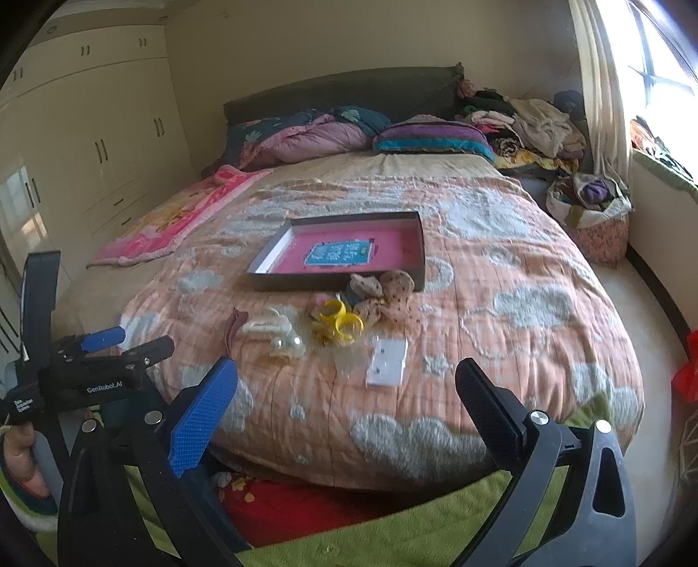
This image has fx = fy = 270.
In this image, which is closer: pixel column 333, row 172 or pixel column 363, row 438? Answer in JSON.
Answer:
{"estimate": "pixel column 363, row 438"}
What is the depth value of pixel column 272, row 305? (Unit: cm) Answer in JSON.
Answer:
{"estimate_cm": 42.7}
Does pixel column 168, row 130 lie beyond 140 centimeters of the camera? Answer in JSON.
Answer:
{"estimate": true}
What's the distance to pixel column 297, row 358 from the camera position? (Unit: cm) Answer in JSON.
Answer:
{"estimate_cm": 34.3}
